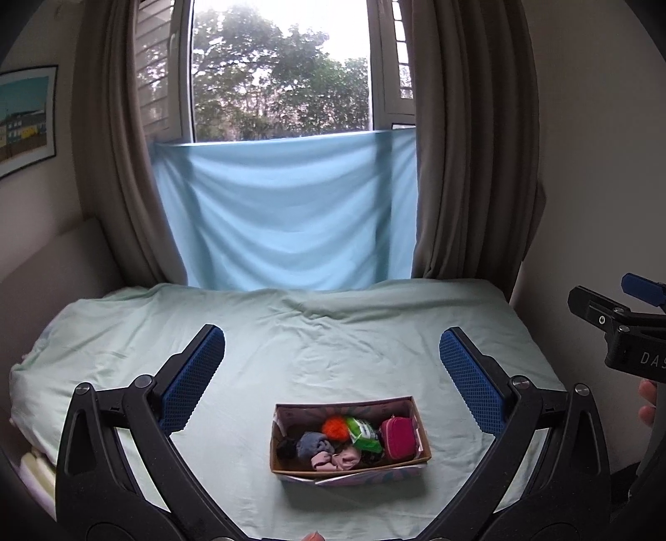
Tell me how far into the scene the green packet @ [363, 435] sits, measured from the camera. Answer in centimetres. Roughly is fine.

43

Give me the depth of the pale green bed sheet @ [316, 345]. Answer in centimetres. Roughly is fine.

78

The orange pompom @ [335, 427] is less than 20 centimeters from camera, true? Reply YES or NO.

NO

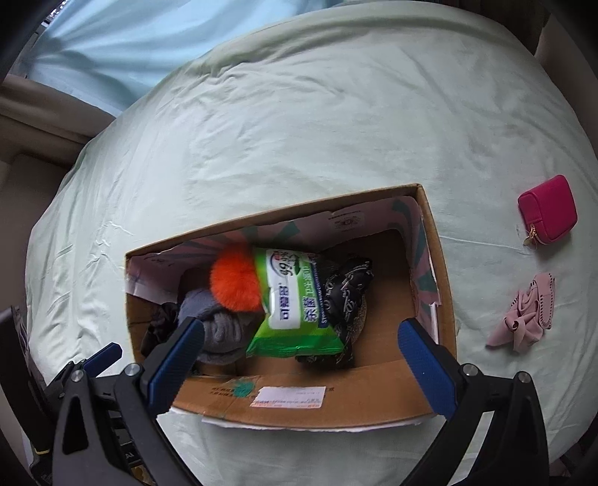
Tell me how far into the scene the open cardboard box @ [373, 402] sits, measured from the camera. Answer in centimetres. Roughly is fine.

14

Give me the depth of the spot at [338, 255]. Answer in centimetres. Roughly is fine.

24

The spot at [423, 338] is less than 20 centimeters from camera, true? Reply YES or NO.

YES

